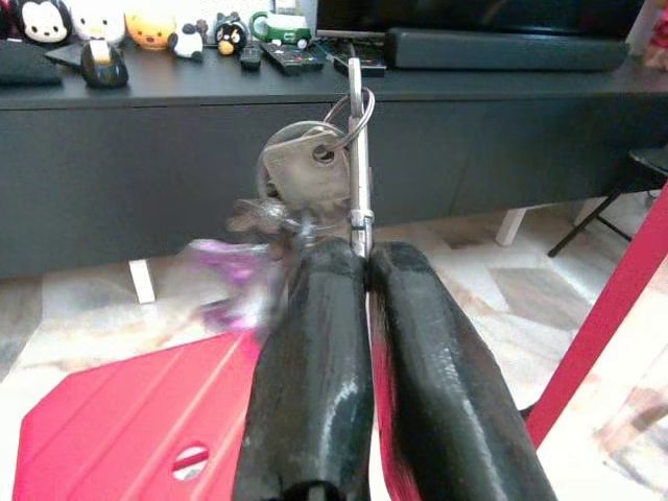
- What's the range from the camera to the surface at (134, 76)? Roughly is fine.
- 77 cm
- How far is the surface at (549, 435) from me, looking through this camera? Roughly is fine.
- 35 cm
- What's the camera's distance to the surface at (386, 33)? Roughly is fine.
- 99 cm
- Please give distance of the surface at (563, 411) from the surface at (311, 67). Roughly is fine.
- 79 cm
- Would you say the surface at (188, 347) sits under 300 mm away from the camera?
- no
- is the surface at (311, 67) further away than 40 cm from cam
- yes
